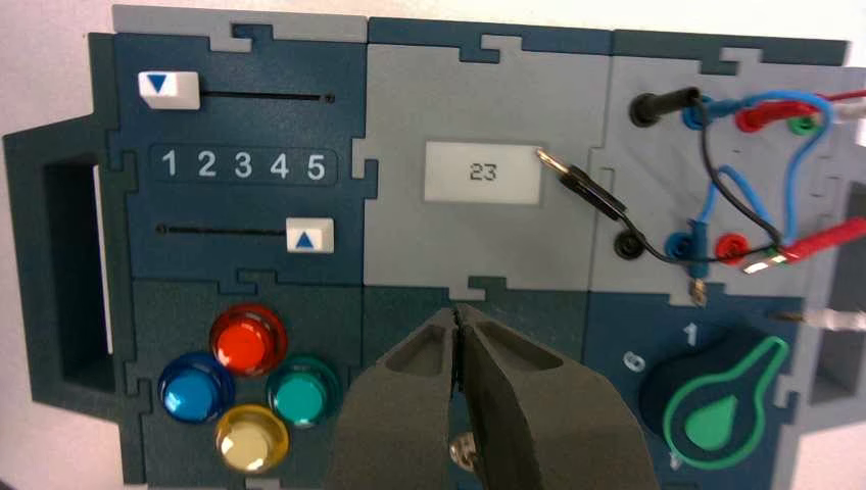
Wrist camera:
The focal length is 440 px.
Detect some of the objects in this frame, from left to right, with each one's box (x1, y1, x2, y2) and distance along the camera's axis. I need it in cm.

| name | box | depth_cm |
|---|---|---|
| blue button | [158, 353, 234, 424] | 18.6 |
| red button | [210, 304, 287, 376] | 18.2 |
| yellow button | [216, 404, 290, 473] | 19.0 |
| green button | [274, 373, 327, 426] | 18.7 |
| green button | [685, 395, 738, 451] | 18.1 |

